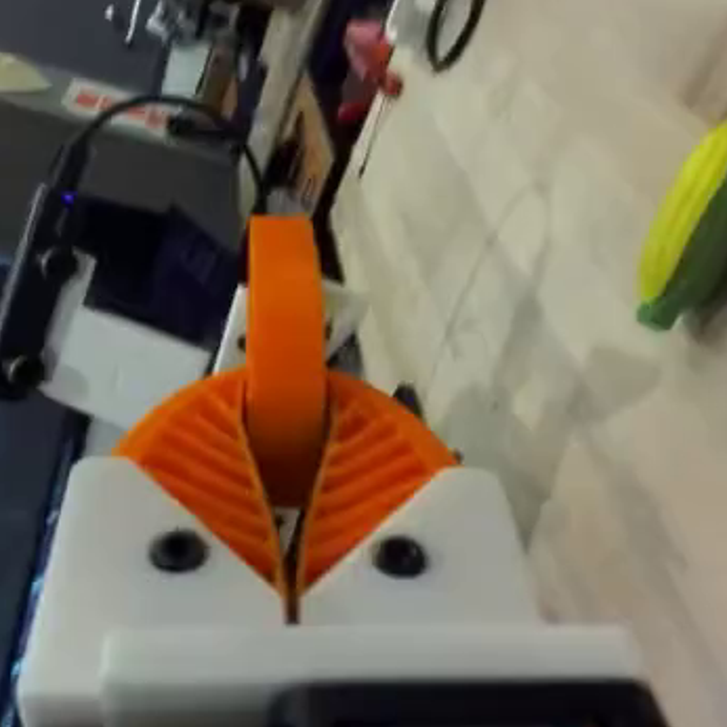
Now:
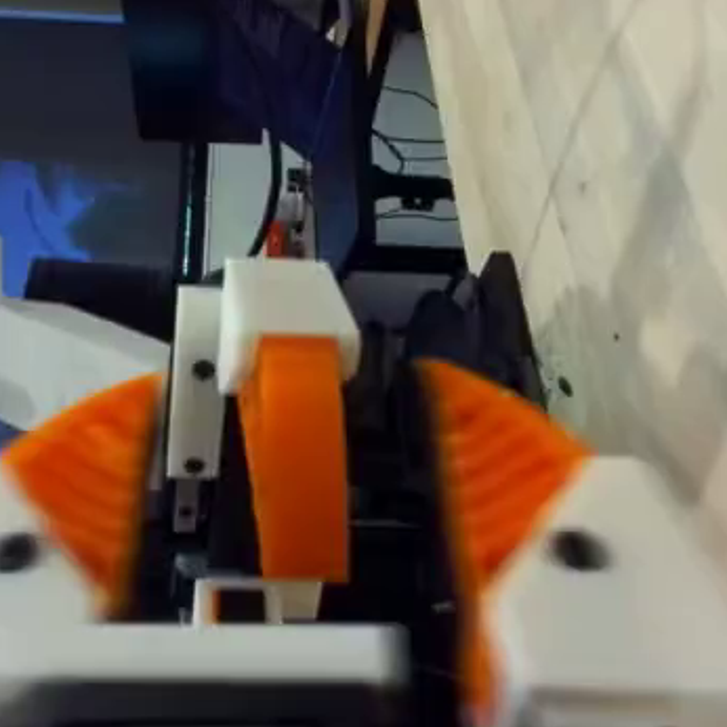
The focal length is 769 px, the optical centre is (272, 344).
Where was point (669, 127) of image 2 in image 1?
[529, 274]
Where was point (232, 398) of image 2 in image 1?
hidden
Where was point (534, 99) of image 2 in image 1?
[433, 283]
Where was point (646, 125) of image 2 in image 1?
[513, 277]
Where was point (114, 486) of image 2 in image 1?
on the gripper
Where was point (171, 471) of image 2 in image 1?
hidden
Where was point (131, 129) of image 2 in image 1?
hidden
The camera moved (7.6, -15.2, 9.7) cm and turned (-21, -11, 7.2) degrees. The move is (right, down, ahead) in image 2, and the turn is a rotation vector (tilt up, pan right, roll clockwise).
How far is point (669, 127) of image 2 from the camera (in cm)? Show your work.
Same point in image 1: (529, 274)
Lens distortion: small
With the camera's turn undone = (529, 274) rotated by (21, 11, -7.2) degrees = (720, -110)
Parallax in y = -110 - 127 = -237 px
Pixels from centre = -110 - 344 = -454 px
Depth = (focal length * move down - pixels from centre * move ahead) / parallax = (769 * (-15.2) - (-454) * 9.7) / (-237) = (-11688.8 - (-4403.8)) / (-237) = -7285 / (-237) = 30.7 cm
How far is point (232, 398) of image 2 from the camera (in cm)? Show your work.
Same point in image 1: hidden, so can't triangulate
Depth by eye: about 26.8 cm
